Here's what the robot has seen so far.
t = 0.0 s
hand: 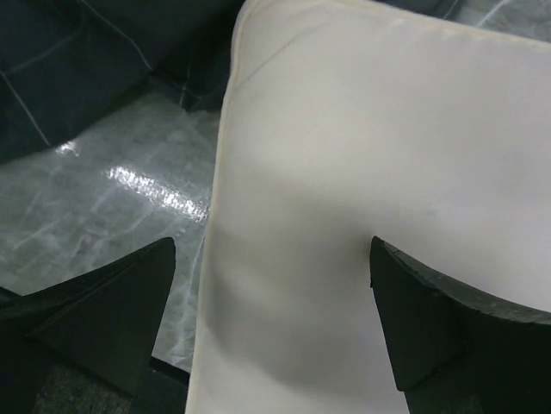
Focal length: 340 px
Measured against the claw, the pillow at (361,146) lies right.
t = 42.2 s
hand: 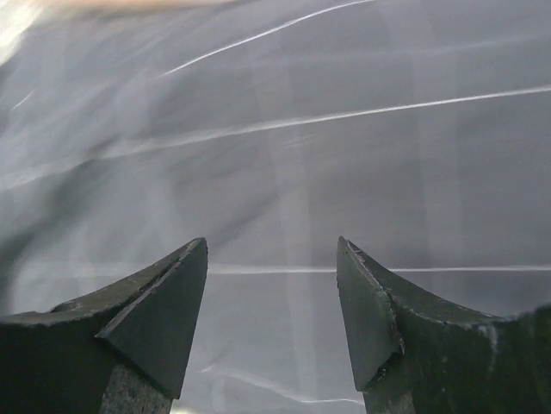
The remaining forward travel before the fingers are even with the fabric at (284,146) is nine centimetres.
